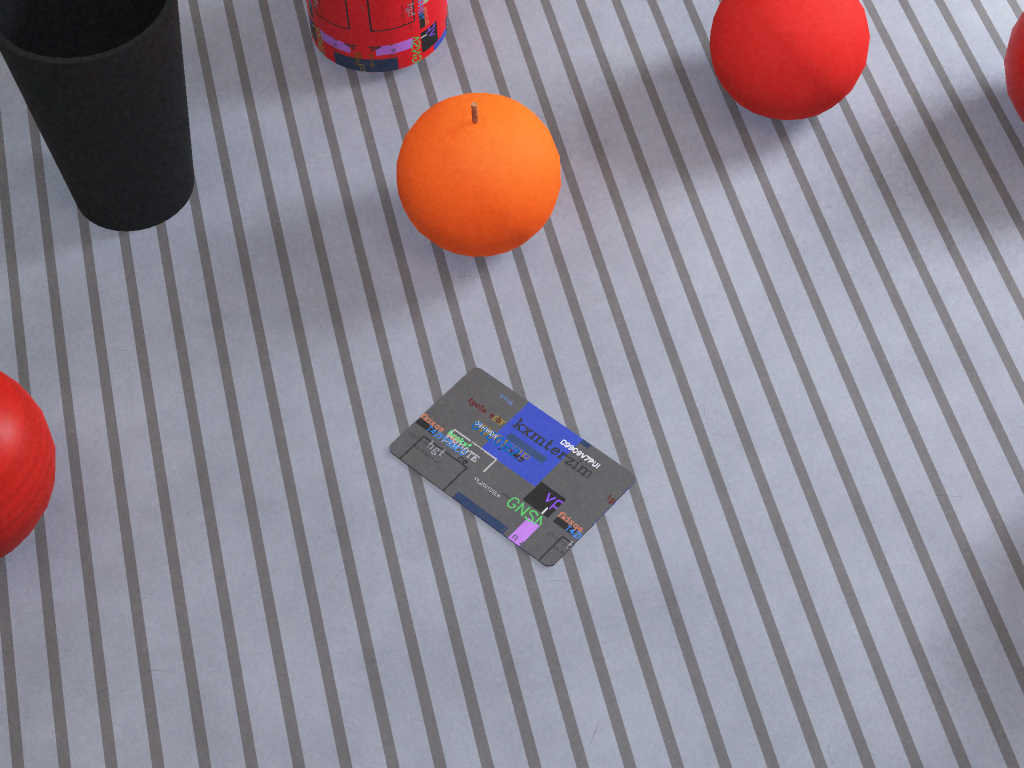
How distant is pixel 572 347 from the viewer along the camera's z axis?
785mm

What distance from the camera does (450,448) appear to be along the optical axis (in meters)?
0.756

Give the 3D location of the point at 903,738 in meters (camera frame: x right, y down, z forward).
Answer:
(0.140, 0.127, 0.678)

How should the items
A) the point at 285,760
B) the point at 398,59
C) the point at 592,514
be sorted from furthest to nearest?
the point at 398,59 → the point at 592,514 → the point at 285,760

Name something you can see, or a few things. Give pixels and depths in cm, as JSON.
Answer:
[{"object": "card", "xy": [513, 466], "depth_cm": 75.0}]

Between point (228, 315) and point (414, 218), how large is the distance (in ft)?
0.294

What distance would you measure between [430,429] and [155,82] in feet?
0.584

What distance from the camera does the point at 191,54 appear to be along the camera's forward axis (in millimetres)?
893

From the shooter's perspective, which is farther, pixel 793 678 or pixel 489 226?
pixel 489 226

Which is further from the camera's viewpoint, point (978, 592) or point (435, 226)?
point (435, 226)

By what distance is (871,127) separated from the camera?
852 millimetres

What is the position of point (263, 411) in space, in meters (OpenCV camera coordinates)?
(-0.101, 0.011, 0.771)

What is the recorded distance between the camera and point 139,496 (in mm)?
748

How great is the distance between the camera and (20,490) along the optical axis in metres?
0.693

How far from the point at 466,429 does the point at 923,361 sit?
0.189 meters

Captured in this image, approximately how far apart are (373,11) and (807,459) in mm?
281

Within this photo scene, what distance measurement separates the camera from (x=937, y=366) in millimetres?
773

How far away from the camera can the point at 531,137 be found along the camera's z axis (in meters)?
0.777
